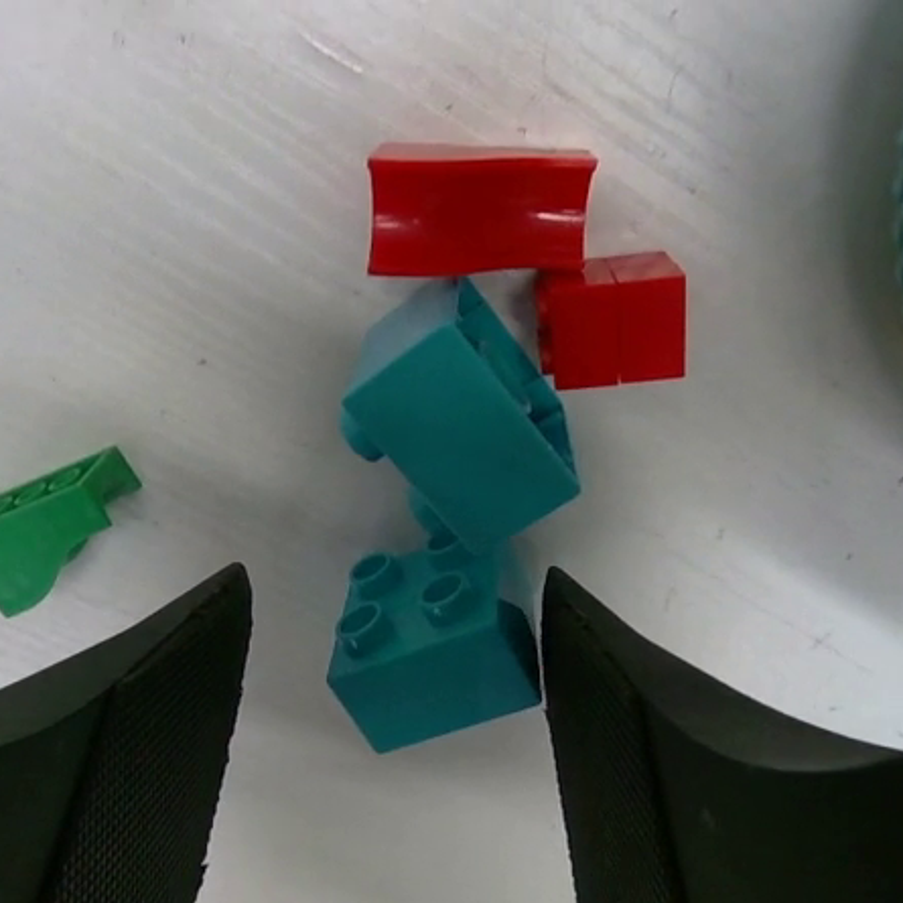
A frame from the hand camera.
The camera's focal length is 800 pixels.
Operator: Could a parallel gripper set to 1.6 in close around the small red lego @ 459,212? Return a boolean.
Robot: True
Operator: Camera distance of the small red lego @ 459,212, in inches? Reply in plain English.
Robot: The small red lego @ 459,212 sits 4 in from the camera.
